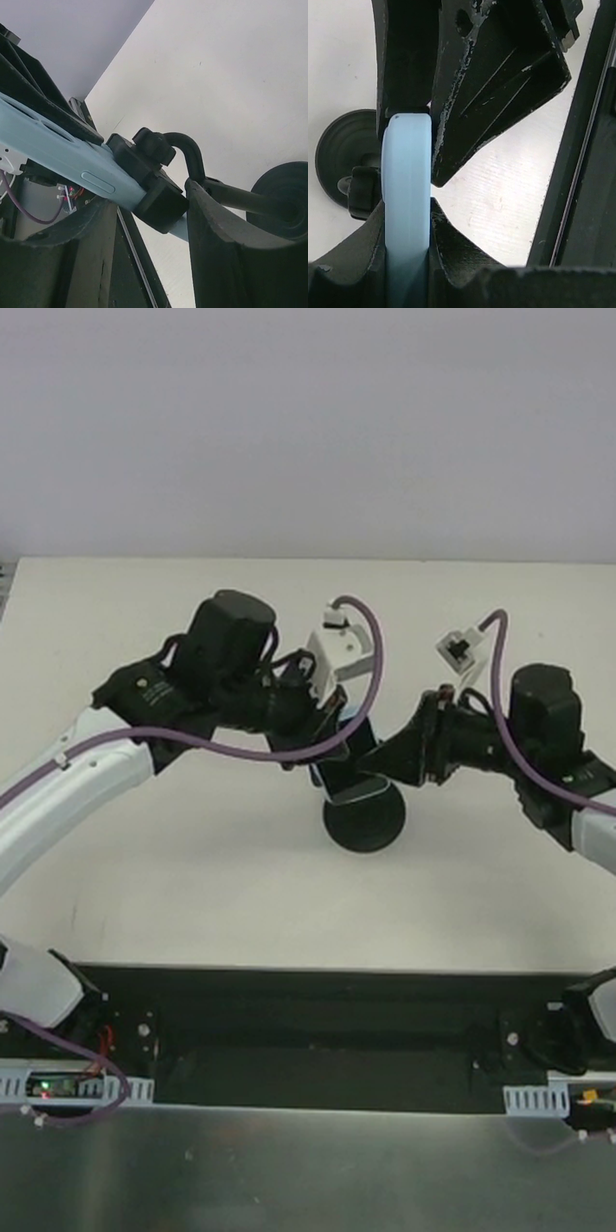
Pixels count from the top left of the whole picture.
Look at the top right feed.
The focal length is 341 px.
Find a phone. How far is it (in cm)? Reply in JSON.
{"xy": [405, 211], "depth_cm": 9.2}
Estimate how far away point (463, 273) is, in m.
0.070
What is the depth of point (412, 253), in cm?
9.1
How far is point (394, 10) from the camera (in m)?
0.157
